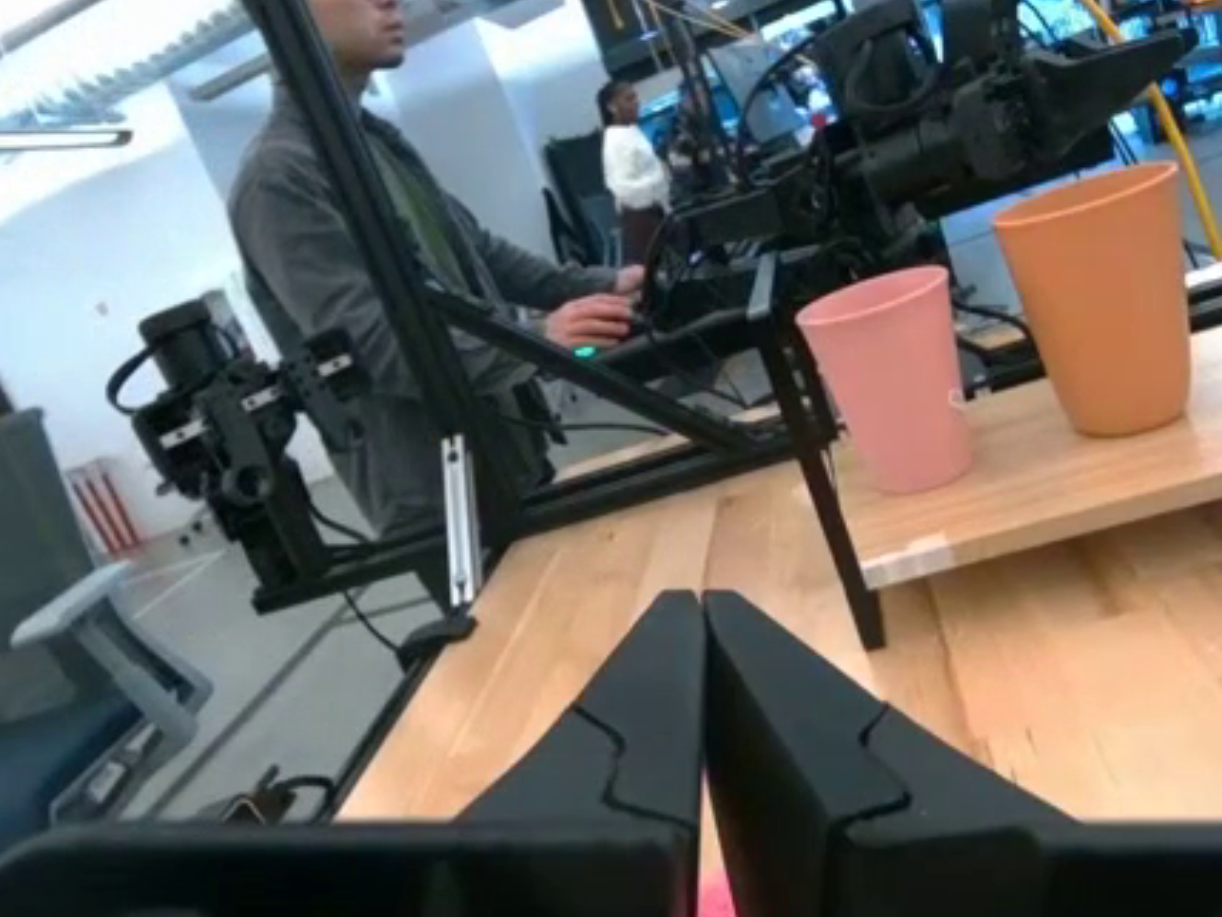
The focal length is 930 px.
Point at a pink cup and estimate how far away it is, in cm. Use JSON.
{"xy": [878, 323], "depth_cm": 46.5}
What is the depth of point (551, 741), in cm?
6.9
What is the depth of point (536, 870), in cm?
3.5
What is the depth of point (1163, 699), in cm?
35.6
